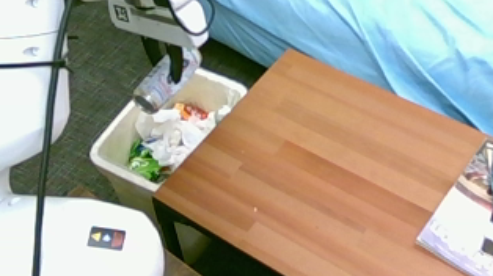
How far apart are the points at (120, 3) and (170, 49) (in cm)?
11.8
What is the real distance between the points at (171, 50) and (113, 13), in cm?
12.9
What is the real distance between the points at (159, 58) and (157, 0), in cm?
16.6
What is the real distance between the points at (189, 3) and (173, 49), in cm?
10.7
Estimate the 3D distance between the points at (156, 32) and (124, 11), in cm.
7.2
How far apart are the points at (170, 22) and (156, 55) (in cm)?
11.3
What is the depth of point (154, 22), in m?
1.057
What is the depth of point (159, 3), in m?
0.997
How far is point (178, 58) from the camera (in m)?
1.111
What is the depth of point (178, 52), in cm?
110.3
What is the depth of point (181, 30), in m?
1.027
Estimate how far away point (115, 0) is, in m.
1.087
